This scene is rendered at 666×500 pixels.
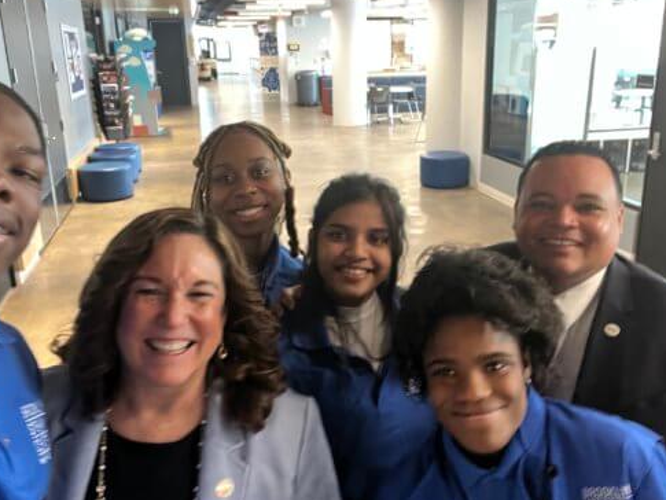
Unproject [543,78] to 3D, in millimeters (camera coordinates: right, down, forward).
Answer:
(2375, -1932, 7150)

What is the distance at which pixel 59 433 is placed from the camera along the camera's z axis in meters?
1.26

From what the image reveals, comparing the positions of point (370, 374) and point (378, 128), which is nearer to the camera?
point (370, 374)

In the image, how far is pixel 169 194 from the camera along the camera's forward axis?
339 inches

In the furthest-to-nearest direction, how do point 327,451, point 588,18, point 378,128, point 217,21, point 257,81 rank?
point 257,81 > point 217,21 > point 378,128 > point 588,18 > point 327,451

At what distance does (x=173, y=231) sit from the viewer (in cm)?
131

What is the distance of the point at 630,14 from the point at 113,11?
12.5 metres

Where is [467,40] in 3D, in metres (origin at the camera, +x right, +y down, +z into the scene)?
(1.75, -2.72, 8.23)

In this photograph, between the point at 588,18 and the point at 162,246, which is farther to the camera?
the point at 588,18

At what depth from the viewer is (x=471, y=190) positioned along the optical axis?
8427 millimetres

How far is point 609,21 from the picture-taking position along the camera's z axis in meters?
6.56

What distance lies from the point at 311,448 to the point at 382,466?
20 centimetres

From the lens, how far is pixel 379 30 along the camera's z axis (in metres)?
23.2

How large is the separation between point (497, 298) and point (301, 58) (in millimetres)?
20240

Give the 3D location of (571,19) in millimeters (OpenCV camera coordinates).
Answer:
(2609, -2511, 6879)

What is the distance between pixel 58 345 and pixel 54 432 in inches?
12.0

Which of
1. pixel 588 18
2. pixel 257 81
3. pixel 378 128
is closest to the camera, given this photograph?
pixel 588 18

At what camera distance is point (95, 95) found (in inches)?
434

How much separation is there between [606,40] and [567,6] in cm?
59

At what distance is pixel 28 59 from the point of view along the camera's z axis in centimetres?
661

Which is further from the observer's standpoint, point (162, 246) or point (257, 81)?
point (257, 81)

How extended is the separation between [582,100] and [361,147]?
17.5 ft

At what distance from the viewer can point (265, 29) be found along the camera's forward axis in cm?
2795
